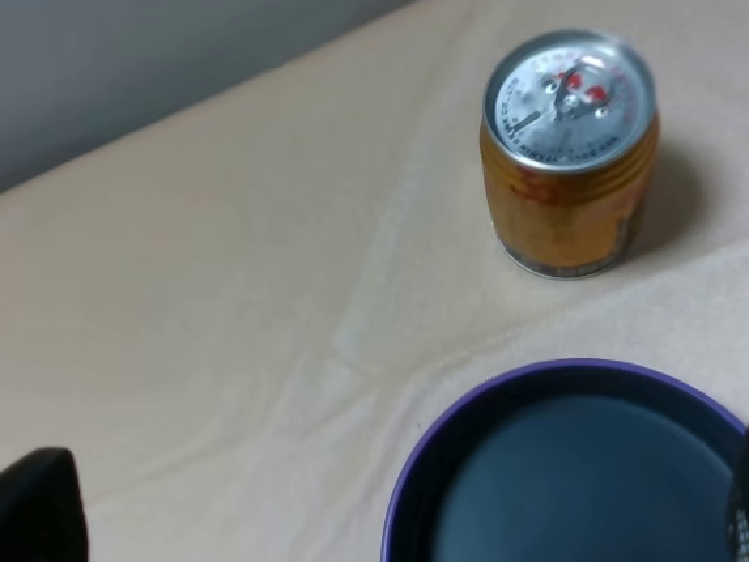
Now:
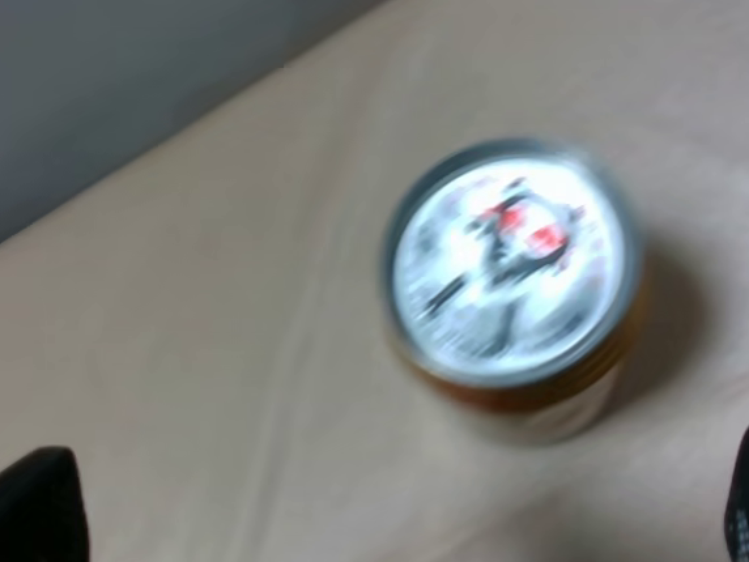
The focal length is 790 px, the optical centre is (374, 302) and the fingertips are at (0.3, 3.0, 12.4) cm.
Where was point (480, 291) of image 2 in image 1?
[550, 121]
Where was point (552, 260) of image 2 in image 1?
[598, 106]
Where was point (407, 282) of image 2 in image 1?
[502, 112]
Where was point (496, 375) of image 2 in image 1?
[556, 168]
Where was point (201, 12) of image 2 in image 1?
out of view
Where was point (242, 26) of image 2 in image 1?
out of view
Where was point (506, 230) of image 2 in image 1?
[569, 87]
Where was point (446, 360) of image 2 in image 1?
[525, 159]
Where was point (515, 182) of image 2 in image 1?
[576, 59]
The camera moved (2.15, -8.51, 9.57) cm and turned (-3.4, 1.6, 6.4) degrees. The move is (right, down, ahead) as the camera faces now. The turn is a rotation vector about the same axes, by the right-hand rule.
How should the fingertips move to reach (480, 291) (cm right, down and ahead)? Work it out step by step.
Match in image 1: (550, 121)
Lens distortion: small
Corrected for the turn = (550, 121) rotated by (3.4, -1.6, -6.4) degrees = (506, 55)
Disparity in y = 55 − 291 = -236 px
Pixels from centre = 55 − 302 = -247 px
Depth = (focal length × move down − pixels from centre × move ahead) / disparity = (790 × (-8.51) − (-247) × 9.57) / (-236) = (-6722.9 − (-2363.79)) / (-236) = -4359.11 / (-236) = 18.5 cm
Right of the camera = (x − centre x) × depth / focal length = (480 − 374) × 18.5 / 790 = 2.5 cm
Down from the camera = (y − centre y) × depth / focal length = (291 − 302) × 18.5 / 790 = -0.3 cm
Offset = (right, down, depth) − fingertips = (2.5, -0.3, 18.5) − (0.3, 3.0, 12.4) = (2.2, -3.3, 6.1) cm
Is that point where the fingertips would close? no
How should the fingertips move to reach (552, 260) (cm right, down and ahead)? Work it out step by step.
Match in image 1: (598, 106)
Lens distortion: small
Corrected for the turn = (598, 106) rotated by (3.4, -1.6, -6.4) degrees = (552, 34)
Disparity in y = 34 − 260 = -226 px
Pixels from centre = 34 − 302 = -268 px
Depth = (focal length × move down − pixels from centre × move ahead) / disparity = (790 × (-8.51) − (-268) × 9.57) / (-226) = (-6722.9 − (-2564.76)) / (-226) = -4158.14 / (-226) = 18.4 cm
Right of the camera = (x − centre x) × depth / focal length = (552 − 374) × 18.4 / 790 = 4.1 cm
Down from the camera = (y − centre y) × depth / focal length = (260 − 302) × 18.4 / 790 = -1.0 cm
Offset = (right, down, depth) − fingertips = (4.1, -1.0, 18.4) − (0.3, 3.0, 12.4) = (3.8, -4.0, 6.0) cm
Is that point where the fingertips would close? no
